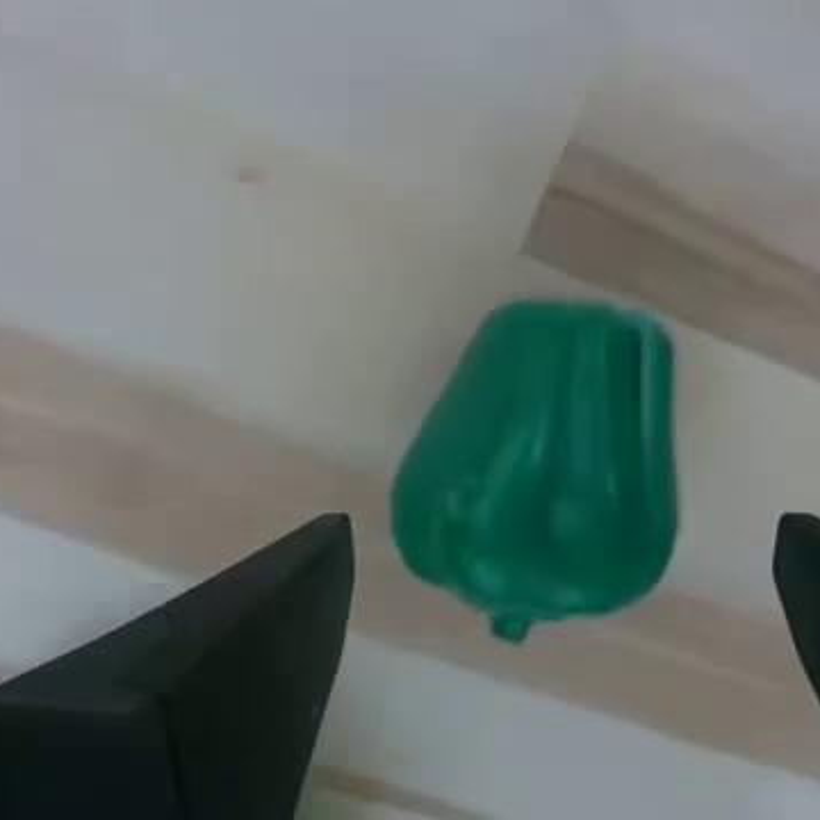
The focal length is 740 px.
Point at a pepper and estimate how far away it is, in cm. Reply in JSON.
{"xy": [540, 465], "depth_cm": 11.1}
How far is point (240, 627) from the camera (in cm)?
7.0
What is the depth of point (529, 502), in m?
0.110
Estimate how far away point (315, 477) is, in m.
0.151
